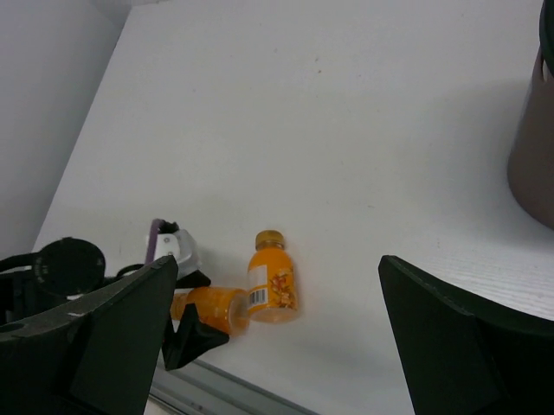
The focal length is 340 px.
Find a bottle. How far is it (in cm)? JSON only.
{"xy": [272, 294], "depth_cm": 40.8}
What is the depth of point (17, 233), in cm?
76.7
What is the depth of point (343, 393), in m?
0.41
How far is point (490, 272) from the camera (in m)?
0.38
